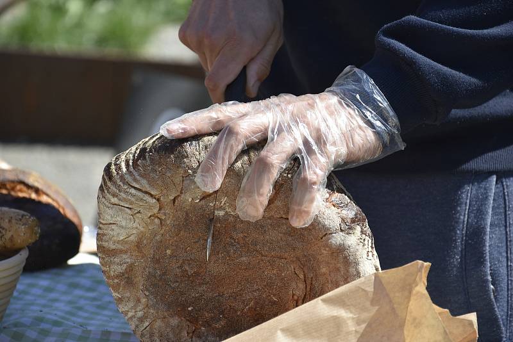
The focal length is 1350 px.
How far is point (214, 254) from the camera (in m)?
1.36
